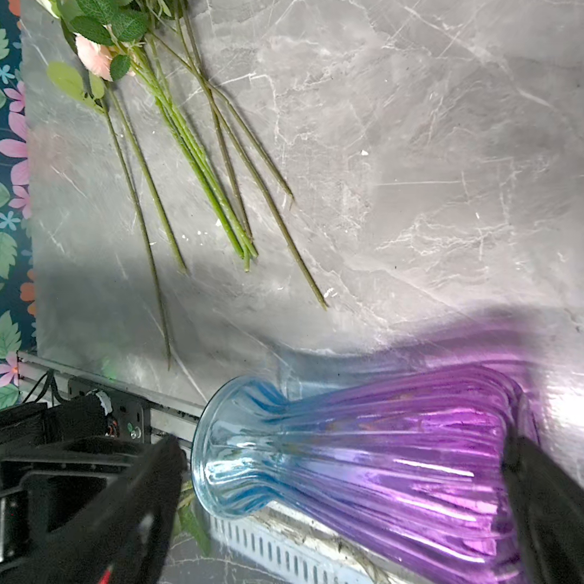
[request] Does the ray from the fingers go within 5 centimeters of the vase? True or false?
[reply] false
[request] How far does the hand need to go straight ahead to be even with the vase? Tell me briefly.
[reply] Roughly 6.3 centimeters ahead of the tips.
